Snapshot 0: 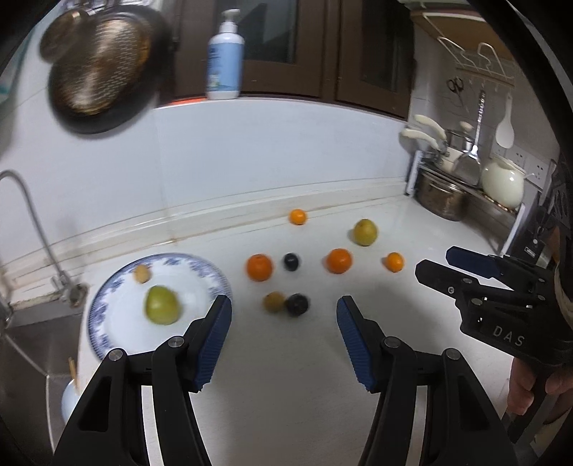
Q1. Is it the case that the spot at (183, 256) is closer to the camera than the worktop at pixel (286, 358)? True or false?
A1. false

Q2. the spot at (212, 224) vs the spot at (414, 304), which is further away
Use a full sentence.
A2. Out of the spot at (212, 224) and the spot at (414, 304), the one further from the camera is the spot at (212, 224).

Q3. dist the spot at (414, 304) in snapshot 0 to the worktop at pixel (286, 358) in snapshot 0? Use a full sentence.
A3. The spot at (414, 304) in snapshot 0 and the worktop at pixel (286, 358) in snapshot 0 sit about 8.2 inches from each other.

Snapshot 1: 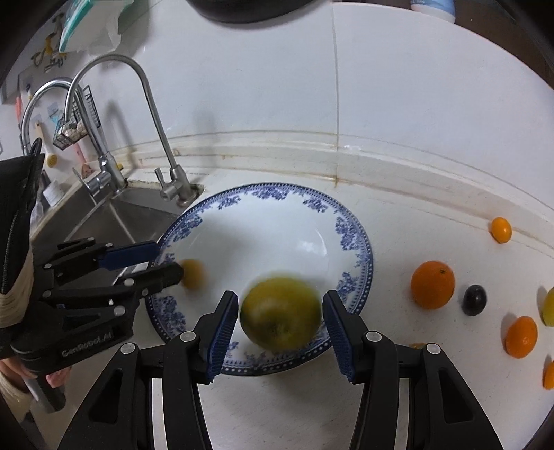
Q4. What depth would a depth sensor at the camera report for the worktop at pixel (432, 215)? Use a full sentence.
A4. Along the camera's viewing axis, the worktop at pixel (432, 215) is 8.6 inches out.

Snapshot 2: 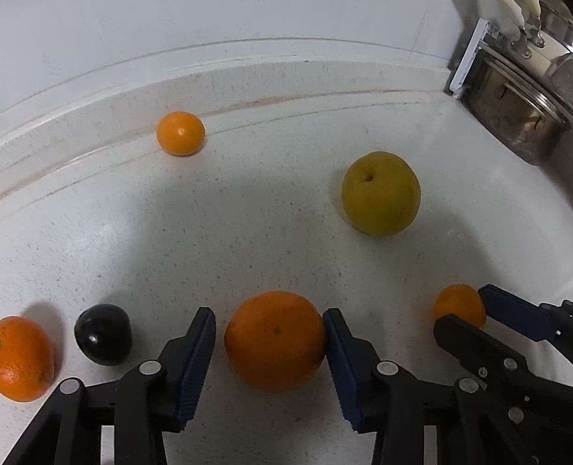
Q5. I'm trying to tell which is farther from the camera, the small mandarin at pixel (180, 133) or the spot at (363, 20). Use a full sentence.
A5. In this photo, of the small mandarin at pixel (180, 133) and the spot at (363, 20), the more distant one is the spot at (363, 20).

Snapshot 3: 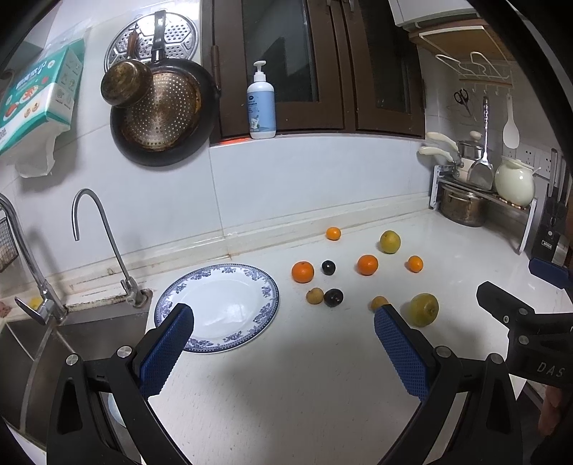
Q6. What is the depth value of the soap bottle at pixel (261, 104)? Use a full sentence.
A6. The soap bottle at pixel (261, 104) is at a depth of 15.5 inches.

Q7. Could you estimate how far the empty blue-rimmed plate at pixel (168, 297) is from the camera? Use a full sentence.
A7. The empty blue-rimmed plate at pixel (168, 297) is at a depth of 14.0 inches.

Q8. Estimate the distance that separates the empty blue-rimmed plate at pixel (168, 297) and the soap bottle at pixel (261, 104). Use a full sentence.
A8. A straight line from the empty blue-rimmed plate at pixel (168, 297) to the soap bottle at pixel (261, 104) would be 16.8 inches long.

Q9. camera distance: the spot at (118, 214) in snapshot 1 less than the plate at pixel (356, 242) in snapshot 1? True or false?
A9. false

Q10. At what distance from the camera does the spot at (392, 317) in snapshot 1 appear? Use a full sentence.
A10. The camera is separated from the spot at (392, 317) in snapshot 1 by 5.7 inches.

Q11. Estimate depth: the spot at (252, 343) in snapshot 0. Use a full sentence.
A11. The camera sees the spot at (252, 343) in snapshot 0 at a depth of 9.2 inches.

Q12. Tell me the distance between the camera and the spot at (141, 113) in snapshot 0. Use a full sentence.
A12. The camera is separated from the spot at (141, 113) in snapshot 0 by 9.8 inches.

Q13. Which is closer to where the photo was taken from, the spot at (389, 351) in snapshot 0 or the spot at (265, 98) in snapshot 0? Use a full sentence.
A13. Of the spot at (389, 351) in snapshot 0 and the spot at (265, 98) in snapshot 0, nearest the camera position is the spot at (389, 351) in snapshot 0.

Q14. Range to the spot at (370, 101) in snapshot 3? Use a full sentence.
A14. From the lens, the spot at (370, 101) in snapshot 3 is about 20.6 inches away.

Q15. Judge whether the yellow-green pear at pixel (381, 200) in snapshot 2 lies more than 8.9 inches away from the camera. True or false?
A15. false

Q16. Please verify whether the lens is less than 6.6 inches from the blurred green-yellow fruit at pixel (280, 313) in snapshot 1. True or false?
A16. true

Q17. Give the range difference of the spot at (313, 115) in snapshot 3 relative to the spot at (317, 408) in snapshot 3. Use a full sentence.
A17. From the viewpoint, the spot at (313, 115) in snapshot 3 is farther than the spot at (317, 408) in snapshot 3 by approximately 12.3 inches.

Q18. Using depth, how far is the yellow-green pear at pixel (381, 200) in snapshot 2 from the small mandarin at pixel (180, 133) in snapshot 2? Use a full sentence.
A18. The estimated distance from the small mandarin at pixel (180, 133) in snapshot 2 to the yellow-green pear at pixel (381, 200) in snapshot 2 is 5.2 inches.

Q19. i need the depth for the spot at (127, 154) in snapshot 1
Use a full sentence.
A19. The camera sees the spot at (127, 154) in snapshot 1 at a depth of 17.3 inches.

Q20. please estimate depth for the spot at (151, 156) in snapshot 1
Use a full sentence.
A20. Along the camera's viewing axis, the spot at (151, 156) in snapshot 1 is 16.0 inches out.

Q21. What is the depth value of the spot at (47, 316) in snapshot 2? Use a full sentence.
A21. The z-distance from the camera to the spot at (47, 316) in snapshot 2 is 4.2 inches.

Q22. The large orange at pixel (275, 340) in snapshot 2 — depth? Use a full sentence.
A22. The z-distance from the camera to the large orange at pixel (275, 340) in snapshot 2 is 3.6 inches.

